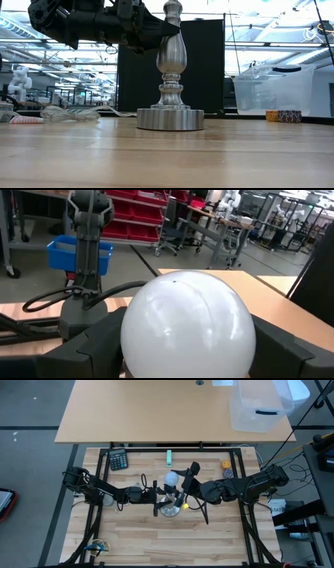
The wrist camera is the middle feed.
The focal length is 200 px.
From the camera, how far is the lightbulb near (187, 333) (cm)? Roughly is fine.
Answer: 7
From the camera's point of view, how much farther is the spot at (232, 286) than the spot at (112, 318) (cm)? Roughly is fine.
Answer: 102
how far is the spot at (131, 273) from the lightbulb near (187, 333) in real life
(in cm) Roughly is fine.
Answer: 262
Quick one: depth of the spot at (155, 361) (cm)? Roughly is fine.
Answer: 7
How far are the spot at (232, 286) and the spot at (155, 361) from each other (cm)? Roughly is fine.
Answer: 109
I'm trying to tell which is farther from the camera, the spot at (233, 374) or the spot at (131, 273).
Answer: spot at (131, 273)
